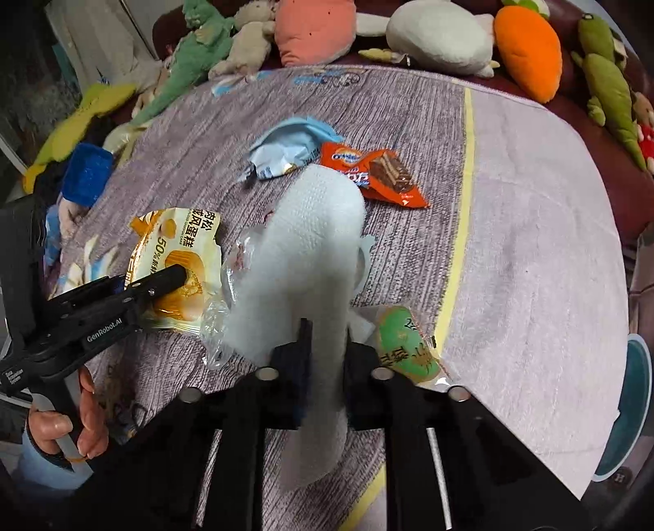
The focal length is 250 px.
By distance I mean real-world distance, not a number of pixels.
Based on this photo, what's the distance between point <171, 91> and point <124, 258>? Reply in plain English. Looks like 26.8 inches.
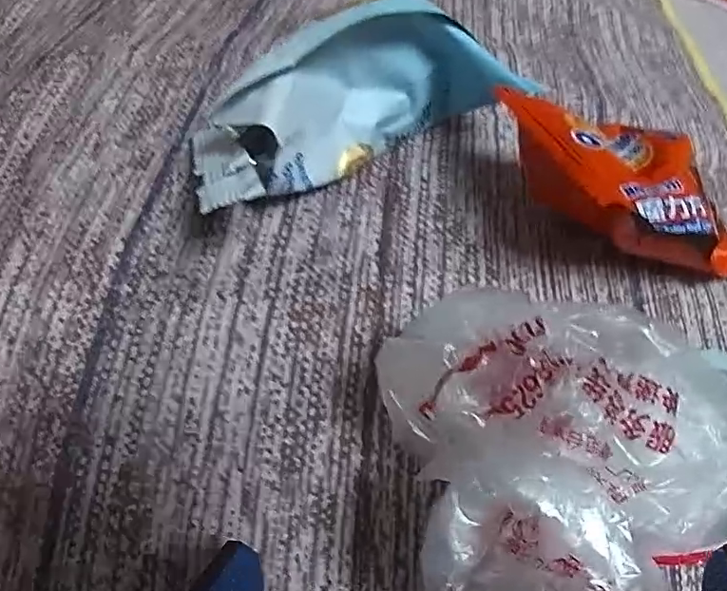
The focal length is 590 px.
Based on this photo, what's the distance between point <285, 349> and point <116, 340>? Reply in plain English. Looks like 1.9 inches.
